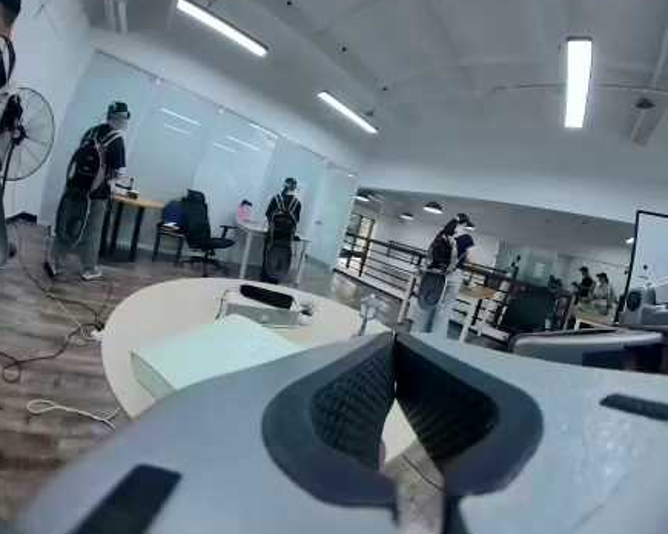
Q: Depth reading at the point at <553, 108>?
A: roughly 1.83 m
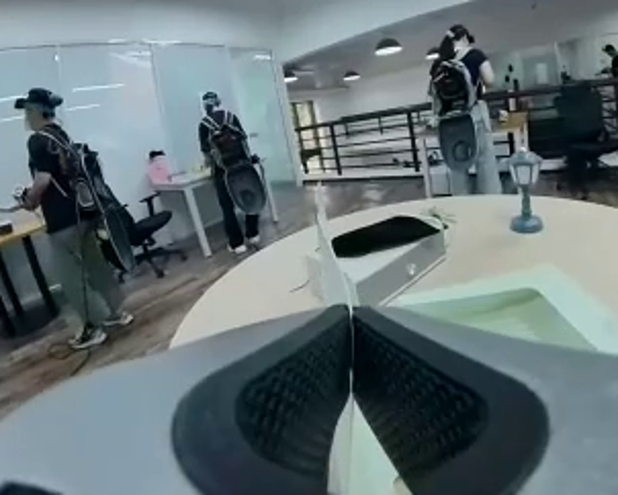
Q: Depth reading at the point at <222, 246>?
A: roughly 3.09 m
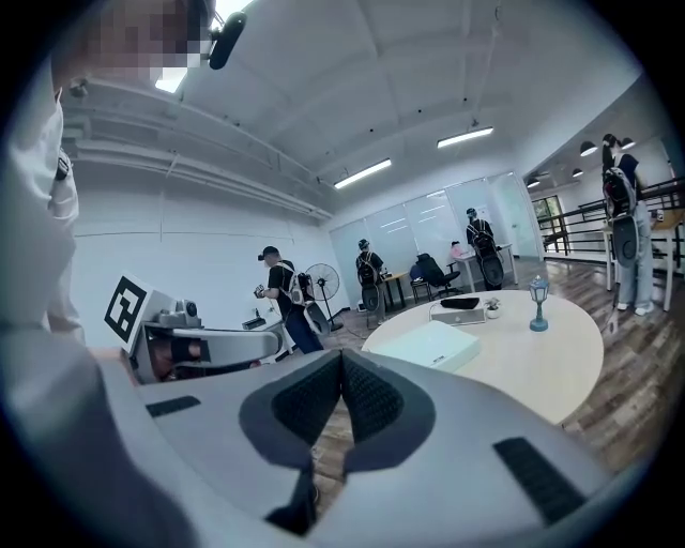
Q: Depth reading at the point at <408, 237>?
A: roughly 3.75 m
